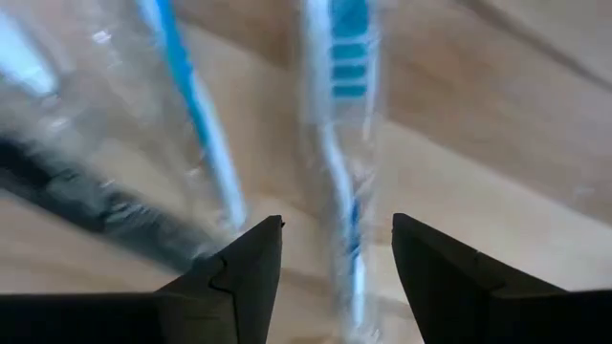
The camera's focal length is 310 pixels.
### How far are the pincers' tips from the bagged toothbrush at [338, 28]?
approx. 63 mm

